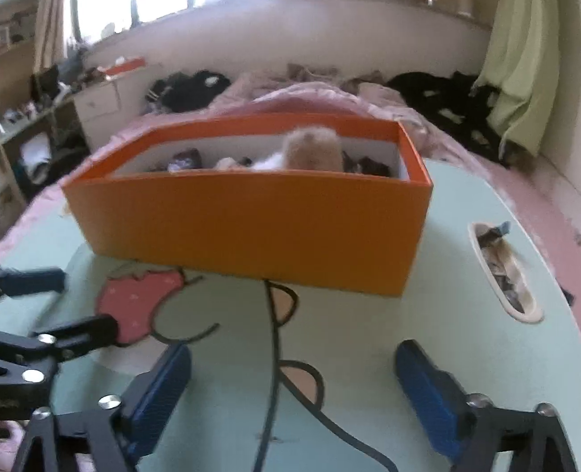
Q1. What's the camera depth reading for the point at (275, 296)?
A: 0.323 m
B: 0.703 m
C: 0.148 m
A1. C

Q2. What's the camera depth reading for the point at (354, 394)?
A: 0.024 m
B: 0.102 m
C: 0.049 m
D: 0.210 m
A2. B

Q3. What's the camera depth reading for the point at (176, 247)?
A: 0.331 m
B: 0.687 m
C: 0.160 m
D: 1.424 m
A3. C

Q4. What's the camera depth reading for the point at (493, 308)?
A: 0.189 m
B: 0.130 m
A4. B

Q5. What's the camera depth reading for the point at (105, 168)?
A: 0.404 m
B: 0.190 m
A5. B

